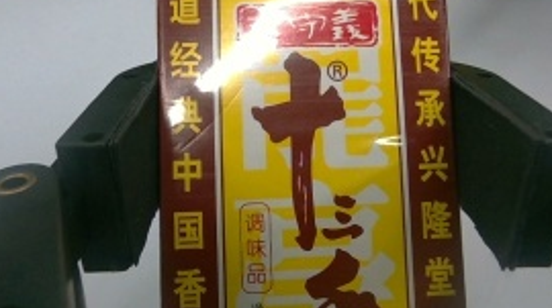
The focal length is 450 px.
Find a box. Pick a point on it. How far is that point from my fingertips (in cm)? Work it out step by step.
Where the fingertips would meet: pixel (295, 97), depth ~ 10.8 cm
Box: pixel (309, 215), depth ~ 8.0 cm
Ahead = object depth - fingertip depth = 8.0 - 10.8 = -2.8 cm
Right of the fingertips ~ 0.1 cm
Down from the fingertips ~ 2.2 cm
Total distance = sqrt(ahead**2 + right**2 + down**2) = sqrt((-2.8)**2 + 0.1**2 + 2.2**2) = 3.6 cm
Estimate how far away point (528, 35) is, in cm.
30.1
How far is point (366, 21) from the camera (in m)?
0.08
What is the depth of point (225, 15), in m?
0.08
